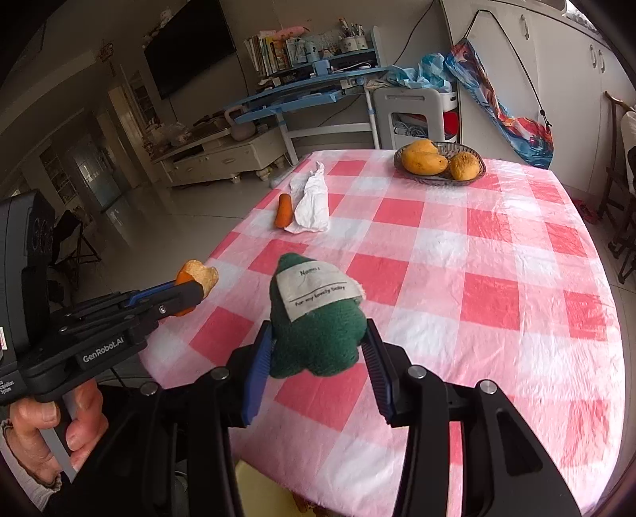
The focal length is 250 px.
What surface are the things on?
They are on a table covered with a pink and white checked cloth.
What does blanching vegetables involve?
Boiling briefly, then cooling in ice water
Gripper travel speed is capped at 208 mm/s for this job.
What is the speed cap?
208 mm/s
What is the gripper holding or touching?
Its jaws are around a dark green, fuzzy object with a white printed tag.
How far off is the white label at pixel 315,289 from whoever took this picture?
109 millimeters
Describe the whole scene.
A gripper reaches over a round-edged table in a home, with its jaws around a green fuzzy object. A bowl of yellow-orange fruit, a crumpled white tissue and an orange item are also on the table, and a hand holds another black gripper at the left. Behind are a wall-mounted TV, a low cabinet, a blue desk with books and white cupboards.
